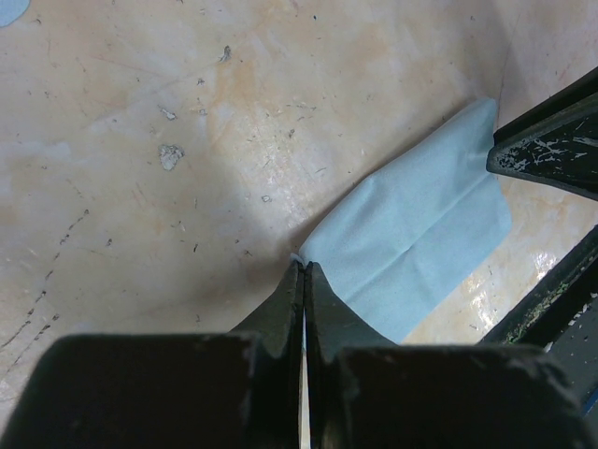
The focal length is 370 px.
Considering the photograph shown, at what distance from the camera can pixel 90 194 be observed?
12.0cm

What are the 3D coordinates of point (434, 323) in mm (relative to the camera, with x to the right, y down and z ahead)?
(68, 51, 189)

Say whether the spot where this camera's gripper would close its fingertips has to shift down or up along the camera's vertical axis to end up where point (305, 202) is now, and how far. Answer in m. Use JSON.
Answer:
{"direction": "up", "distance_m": 0.029}

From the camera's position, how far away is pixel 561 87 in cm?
21.6

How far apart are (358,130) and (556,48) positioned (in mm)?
148

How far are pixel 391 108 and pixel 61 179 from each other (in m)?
0.134

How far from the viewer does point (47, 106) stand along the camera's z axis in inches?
4.46

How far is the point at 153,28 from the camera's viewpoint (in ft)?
0.407

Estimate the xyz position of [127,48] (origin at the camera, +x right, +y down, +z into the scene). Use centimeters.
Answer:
(-5.9, -5.9, 12.1)

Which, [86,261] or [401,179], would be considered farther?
[401,179]

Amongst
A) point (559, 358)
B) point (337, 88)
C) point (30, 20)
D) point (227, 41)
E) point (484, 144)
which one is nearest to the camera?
point (30, 20)

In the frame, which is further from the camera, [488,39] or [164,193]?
[488,39]

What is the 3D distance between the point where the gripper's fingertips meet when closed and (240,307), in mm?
30

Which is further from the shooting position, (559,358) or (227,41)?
(559,358)

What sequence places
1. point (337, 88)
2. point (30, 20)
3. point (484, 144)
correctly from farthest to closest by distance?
1. point (484, 144)
2. point (337, 88)
3. point (30, 20)

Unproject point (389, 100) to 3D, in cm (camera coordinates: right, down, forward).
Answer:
(3.9, -5.7, 16.6)

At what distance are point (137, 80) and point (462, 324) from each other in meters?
0.191

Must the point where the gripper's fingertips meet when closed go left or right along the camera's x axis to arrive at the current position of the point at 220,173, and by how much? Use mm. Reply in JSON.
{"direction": "left", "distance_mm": 32}

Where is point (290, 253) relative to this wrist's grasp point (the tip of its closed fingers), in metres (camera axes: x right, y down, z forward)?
(-0.007, -0.008, 0.003)

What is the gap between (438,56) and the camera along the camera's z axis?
0.578 ft

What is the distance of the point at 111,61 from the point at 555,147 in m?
0.175

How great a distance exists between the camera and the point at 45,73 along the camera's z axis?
0.369ft

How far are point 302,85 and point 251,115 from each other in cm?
2.5

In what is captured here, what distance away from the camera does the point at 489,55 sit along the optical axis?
7.46 inches

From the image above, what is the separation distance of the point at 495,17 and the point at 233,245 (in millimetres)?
180

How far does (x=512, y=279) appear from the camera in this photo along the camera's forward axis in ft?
0.695

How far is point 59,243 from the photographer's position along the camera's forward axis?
4.63 inches
